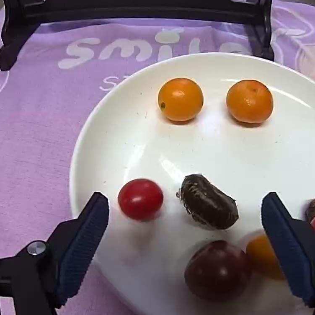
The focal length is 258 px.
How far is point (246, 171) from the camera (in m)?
0.206
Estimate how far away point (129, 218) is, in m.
0.170
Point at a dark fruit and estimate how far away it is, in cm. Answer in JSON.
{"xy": [208, 207], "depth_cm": 16.1}
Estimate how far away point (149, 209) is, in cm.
15.8
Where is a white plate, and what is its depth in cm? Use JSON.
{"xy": [113, 124], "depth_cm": 20.6}
